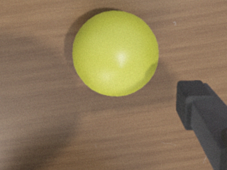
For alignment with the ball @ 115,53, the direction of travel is right.
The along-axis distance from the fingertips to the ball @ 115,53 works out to 2.5 centimeters.
